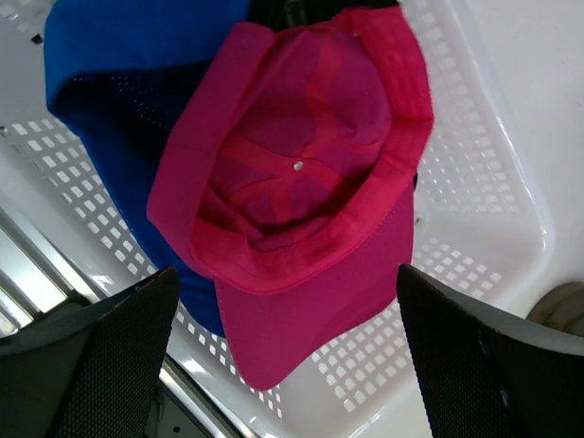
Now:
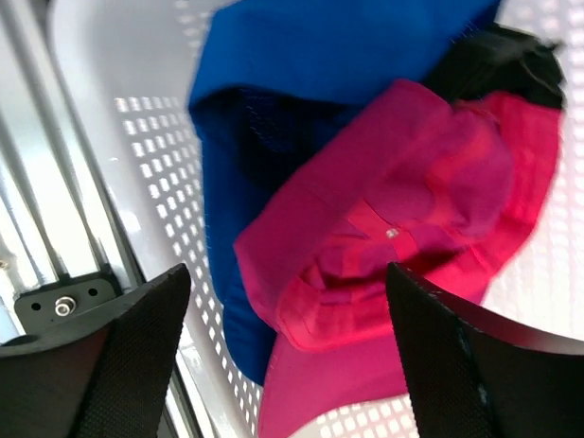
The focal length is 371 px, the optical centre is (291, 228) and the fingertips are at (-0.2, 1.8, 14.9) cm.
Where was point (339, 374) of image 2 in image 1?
[308, 309]
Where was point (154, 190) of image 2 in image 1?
[67, 197]
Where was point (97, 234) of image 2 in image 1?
[53, 265]
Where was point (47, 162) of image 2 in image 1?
out of view
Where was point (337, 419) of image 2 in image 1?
[330, 353]
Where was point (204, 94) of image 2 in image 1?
[56, 90]
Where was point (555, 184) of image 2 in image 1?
[432, 76]
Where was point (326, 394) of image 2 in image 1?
[307, 333]
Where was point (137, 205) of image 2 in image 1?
[53, 215]
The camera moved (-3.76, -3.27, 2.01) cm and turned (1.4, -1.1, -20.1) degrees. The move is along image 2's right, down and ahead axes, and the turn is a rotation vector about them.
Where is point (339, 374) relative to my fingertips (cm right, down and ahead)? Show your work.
In image 1: (308, 309)
Lens distortion: small
Corrected for the turn = (308, 309) rotated by (-1.4, 1.1, 20.1) degrees = (284, 321)
Shift in x = 284 - 339 = -55 px
Pixels from centre = 284 - 291 = -7 px
Depth = (focal length · move right - pixels from centre · move ahead) / shift = (371 · (-3.76) - (-7) · 2.01) / (-55) = (-1394.96 - (-14.07)) / (-55) = -1380.89 / (-55) = 25.1 cm
Right of the camera = (x - centre x) · depth / focal length = (339 - 291) · 25.1 / 371 = 3.2 cm
Down from the camera = (y - centre y) · depth / focal length = (374 - 228) · 25.1 / 371 = 9.9 cm
From the fingertips = (right, down, depth) - fingertips = (3.2, 9.9, 25.1) - (-0.2, 1.8, 14.9) = (3.4, 8.1, 10.2) cm
Between the fingers? no
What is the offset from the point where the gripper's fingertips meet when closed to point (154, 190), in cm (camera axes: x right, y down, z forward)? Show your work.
In image 1: (67, 197)
Lens distortion: small
Corrected for the turn = (67, 197) rotated by (-1.4, 1.1, 20.1) degrees = (100, 134)
Shift in y = 134 - 190 = -56 px
Pixels from centre = 134 - 228 = -94 px
Depth = (focal length · move down - pixels from centre · move ahead) / shift = (371 · (-3.27) - (-94) · 2.01) / (-56) = (-1213.17 - (-188.94)) / (-56) = -1024.23 / (-56) = 18.3 cm
Right of the camera = (x - centre x) · depth / focal length = (154 - 291) · 18.3 / 371 = -6.8 cm
Down from the camera = (y - centre y) · depth / focal length = (190 - 228) · 18.3 / 371 = -1.9 cm
From the fingertips = (right, down, depth) - fingertips = (-6.8, -1.9, 18.3) - (-0.2, 1.8, 14.9) = (-6.6, -3.7, 3.4) cm
Between the fingers? no
